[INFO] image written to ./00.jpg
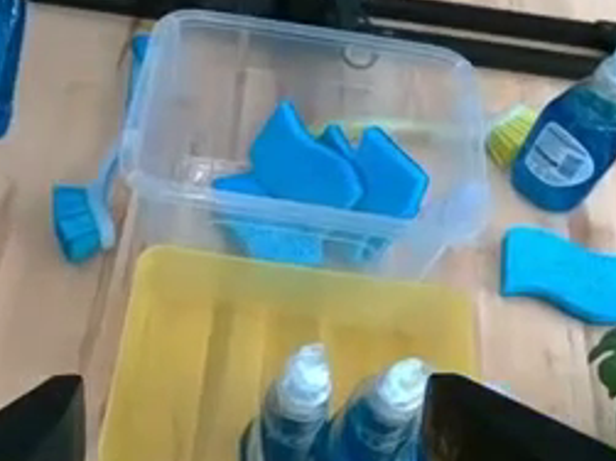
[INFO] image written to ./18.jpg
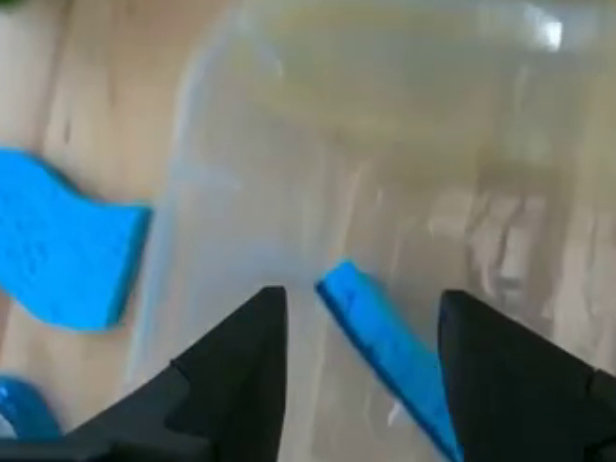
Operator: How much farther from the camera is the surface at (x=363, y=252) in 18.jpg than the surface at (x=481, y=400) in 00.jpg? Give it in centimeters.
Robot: 19.1cm
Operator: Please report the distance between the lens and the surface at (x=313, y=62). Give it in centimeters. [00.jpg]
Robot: 66.6cm
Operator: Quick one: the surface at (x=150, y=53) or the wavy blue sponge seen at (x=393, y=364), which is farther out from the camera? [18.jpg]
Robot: the surface at (x=150, y=53)
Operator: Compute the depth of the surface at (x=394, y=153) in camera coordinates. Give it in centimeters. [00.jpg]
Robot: 64.3cm
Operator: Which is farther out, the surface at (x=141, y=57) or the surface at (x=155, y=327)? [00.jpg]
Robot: the surface at (x=141, y=57)
